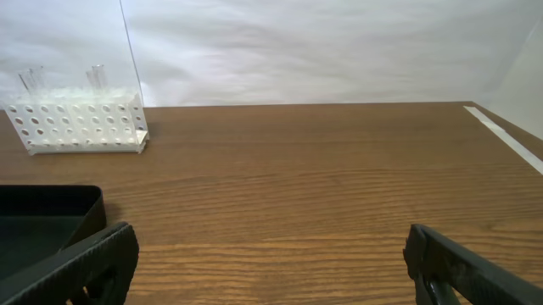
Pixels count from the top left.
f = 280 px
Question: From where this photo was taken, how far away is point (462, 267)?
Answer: 7.1 cm

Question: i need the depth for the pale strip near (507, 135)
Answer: 52.6 cm

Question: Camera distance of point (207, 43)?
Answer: 55.2 cm

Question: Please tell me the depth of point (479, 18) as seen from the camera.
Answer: 55.5 cm

